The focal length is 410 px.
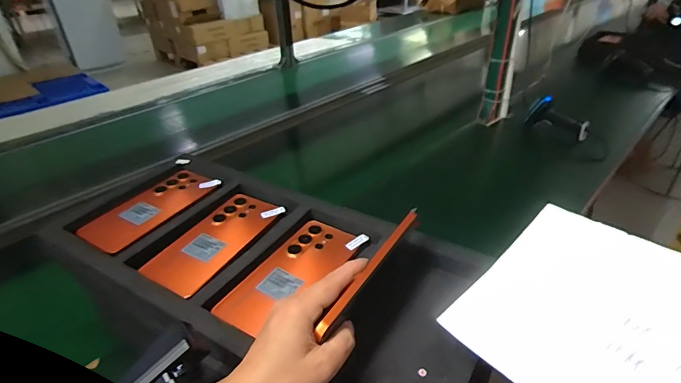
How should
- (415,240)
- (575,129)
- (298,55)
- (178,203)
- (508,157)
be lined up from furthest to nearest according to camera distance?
(298,55) → (508,157) → (575,129) → (178,203) → (415,240)

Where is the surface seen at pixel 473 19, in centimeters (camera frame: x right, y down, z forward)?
(83.3, -107.9, 254.6)

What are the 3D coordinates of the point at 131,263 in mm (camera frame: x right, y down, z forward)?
(-222, 76, 432)

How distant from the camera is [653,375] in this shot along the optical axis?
0.254 metres

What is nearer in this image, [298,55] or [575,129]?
[575,129]

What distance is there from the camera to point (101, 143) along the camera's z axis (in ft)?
4.136

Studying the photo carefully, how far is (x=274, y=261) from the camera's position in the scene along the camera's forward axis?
0.447 meters

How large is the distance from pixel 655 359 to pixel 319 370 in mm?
218

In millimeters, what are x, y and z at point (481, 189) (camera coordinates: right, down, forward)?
(426, -5, 1230)

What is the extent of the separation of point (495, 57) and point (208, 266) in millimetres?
990

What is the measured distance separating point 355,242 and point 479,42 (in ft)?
5.232

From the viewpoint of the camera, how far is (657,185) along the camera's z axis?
1.999 metres

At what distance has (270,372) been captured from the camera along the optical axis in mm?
277

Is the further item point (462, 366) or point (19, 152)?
point (19, 152)

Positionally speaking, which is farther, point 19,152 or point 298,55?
point 298,55

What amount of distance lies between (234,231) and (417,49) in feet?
7.741

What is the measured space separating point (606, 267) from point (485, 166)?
3.112ft

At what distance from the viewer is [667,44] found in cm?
162.7

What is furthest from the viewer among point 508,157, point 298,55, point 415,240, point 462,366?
point 298,55

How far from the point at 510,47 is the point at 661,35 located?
1002 mm

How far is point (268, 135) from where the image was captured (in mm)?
1176

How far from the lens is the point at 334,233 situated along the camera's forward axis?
1.574ft

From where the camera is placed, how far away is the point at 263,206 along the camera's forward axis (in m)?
0.524
